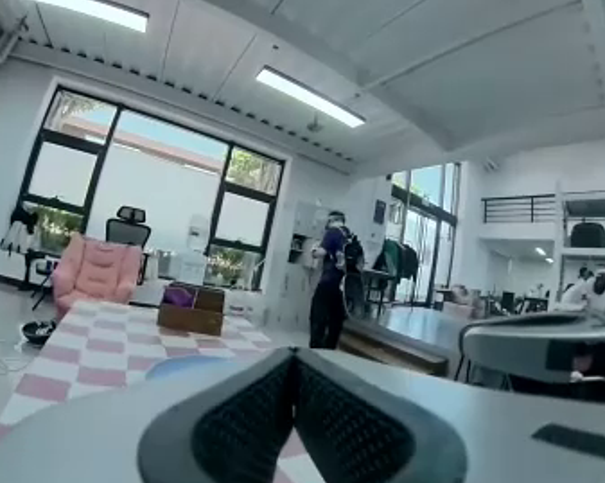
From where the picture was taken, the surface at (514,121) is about 2.44 m away.
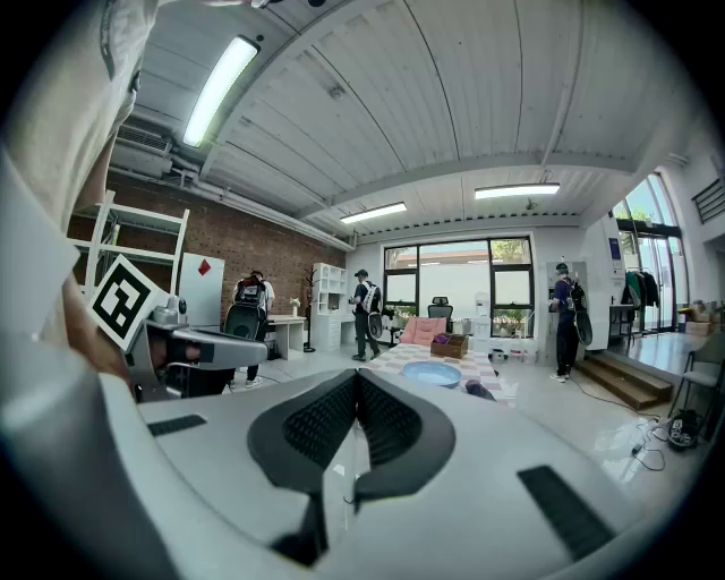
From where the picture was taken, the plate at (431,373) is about 0.69 m away.
